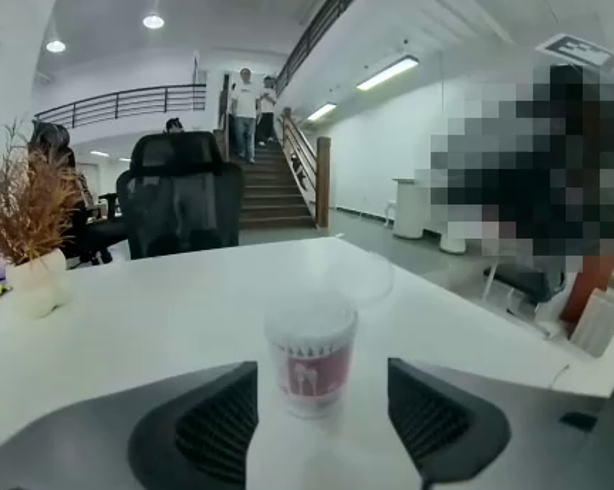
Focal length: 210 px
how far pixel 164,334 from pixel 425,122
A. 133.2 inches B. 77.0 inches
A
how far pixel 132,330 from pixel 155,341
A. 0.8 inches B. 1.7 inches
B
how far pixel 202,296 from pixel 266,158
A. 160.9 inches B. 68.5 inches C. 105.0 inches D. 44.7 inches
A
